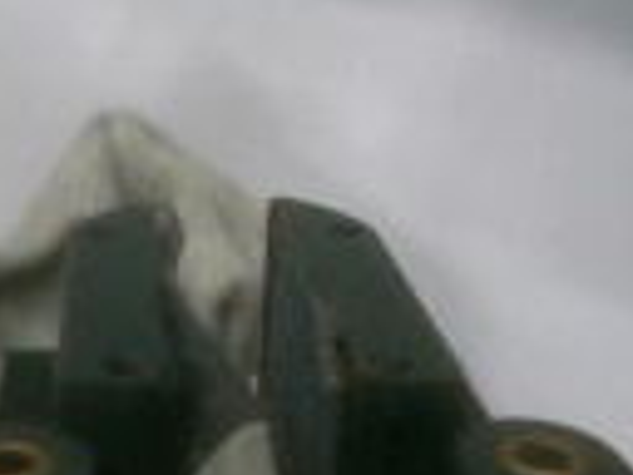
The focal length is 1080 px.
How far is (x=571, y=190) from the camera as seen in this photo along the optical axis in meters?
0.160

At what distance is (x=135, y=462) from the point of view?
6.8cm

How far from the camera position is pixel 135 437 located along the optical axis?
0.222 feet

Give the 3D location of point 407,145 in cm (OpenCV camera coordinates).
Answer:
(1.3, -1.4, 17.2)

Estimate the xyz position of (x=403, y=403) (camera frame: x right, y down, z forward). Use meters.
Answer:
(0.005, 0.011, 0.071)

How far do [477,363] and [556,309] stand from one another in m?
0.013

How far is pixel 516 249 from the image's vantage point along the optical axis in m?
0.160

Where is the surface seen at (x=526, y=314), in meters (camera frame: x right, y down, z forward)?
(0.028, 0.011, 0.157)

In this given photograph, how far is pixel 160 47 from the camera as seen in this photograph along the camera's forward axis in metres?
0.200

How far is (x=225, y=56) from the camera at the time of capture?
193 millimetres

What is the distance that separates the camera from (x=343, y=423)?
0.234ft

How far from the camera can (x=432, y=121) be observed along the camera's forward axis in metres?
0.172

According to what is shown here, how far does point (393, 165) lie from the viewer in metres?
0.172
